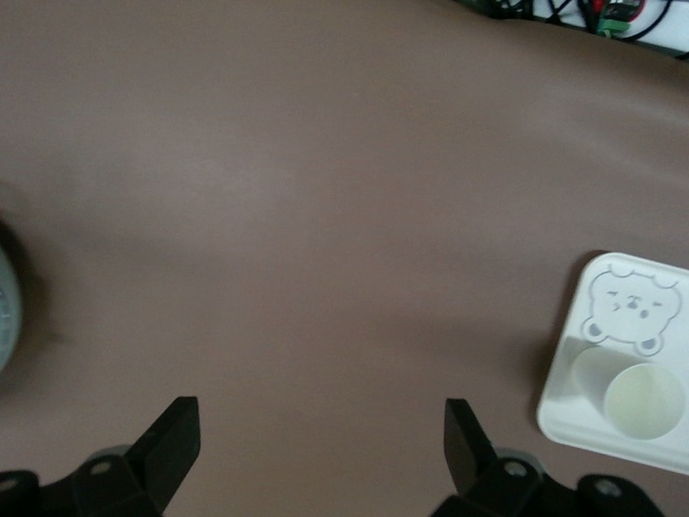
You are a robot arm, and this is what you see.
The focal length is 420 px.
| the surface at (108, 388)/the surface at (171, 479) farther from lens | the surface at (108, 388) |
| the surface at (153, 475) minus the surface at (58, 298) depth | -35.5 centimeters |
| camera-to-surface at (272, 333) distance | 47.1 centimeters |
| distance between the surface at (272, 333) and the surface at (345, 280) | 10.1 centimeters |
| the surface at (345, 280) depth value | 46.3 centimeters |
